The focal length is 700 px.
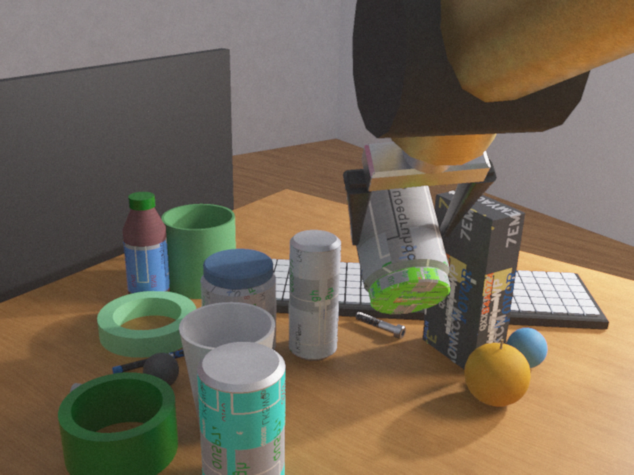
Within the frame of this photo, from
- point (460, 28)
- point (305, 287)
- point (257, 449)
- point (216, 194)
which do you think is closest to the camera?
point (460, 28)

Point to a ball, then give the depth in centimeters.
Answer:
(162,367), 67.9 centimeters

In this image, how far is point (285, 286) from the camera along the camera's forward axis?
2.886ft

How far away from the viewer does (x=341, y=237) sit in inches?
42.03

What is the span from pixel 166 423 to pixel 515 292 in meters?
0.48

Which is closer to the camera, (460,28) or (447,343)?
(460,28)

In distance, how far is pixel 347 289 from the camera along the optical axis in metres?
0.87

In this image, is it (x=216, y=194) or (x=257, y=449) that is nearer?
(x=257, y=449)

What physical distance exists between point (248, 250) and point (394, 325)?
0.19 m

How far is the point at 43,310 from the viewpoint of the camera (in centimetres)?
83.8

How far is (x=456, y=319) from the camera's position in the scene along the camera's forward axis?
28.97 inches

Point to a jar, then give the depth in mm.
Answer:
[402, 252], 615 mm

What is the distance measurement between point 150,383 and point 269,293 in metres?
0.16

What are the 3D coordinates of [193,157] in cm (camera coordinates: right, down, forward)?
(-22.3, -14.6, 126.2)

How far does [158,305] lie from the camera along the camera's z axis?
82.8cm

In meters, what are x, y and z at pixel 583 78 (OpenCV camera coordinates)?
(0.158, -0.094, 0.412)

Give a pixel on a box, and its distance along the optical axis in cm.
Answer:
(475, 278), 69.7 cm

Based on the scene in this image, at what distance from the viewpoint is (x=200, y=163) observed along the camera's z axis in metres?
1.28

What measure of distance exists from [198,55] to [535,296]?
706mm

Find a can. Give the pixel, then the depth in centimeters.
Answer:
[314,294], 71.5 centimeters

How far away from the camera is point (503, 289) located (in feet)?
2.32
